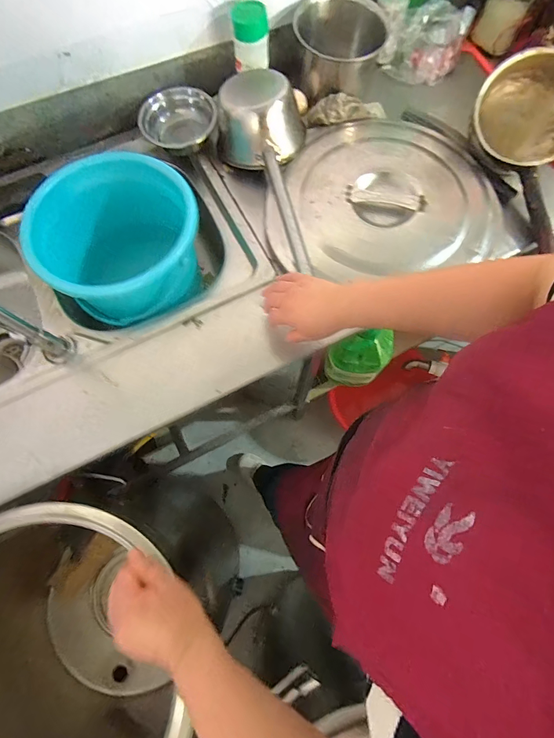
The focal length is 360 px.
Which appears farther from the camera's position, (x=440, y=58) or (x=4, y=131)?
(x=440, y=58)

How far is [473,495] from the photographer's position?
18.7 cm

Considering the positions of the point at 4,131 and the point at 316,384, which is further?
the point at 316,384

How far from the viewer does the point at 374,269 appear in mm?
603

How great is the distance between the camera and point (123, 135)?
2.378 feet

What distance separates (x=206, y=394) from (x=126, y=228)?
0.43 metres

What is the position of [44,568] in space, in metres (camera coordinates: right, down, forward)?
(-0.578, 0.498, 0.895)

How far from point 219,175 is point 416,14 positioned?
483 mm

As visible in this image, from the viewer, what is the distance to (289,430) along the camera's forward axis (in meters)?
1.44

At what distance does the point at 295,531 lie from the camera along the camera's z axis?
0.63m

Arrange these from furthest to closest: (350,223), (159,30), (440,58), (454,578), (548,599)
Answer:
1. (440,58)
2. (159,30)
3. (350,223)
4. (454,578)
5. (548,599)

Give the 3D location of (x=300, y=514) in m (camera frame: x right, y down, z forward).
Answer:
(0.040, 0.249, 0.616)

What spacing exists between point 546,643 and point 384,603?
0.227 feet

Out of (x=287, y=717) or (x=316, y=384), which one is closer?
(x=287, y=717)

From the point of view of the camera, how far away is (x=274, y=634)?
943 millimetres

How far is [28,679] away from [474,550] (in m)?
0.99

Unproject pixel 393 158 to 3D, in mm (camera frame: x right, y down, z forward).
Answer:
(217, -393, 671)

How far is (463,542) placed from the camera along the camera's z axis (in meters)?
0.17

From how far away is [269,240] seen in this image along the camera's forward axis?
66.4cm

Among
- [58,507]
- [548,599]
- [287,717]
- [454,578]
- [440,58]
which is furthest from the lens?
[440,58]

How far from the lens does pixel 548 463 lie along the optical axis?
6.84 inches

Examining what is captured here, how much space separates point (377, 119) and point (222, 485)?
1138 millimetres

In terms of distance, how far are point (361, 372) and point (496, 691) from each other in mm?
772
